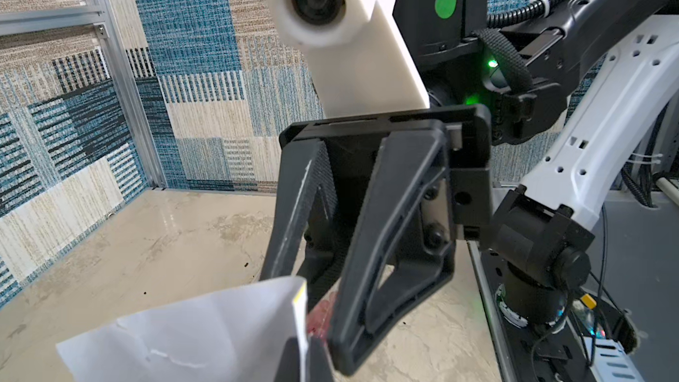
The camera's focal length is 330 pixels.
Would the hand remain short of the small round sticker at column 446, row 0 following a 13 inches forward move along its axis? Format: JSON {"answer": false}
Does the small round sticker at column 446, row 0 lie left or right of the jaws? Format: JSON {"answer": "right"}
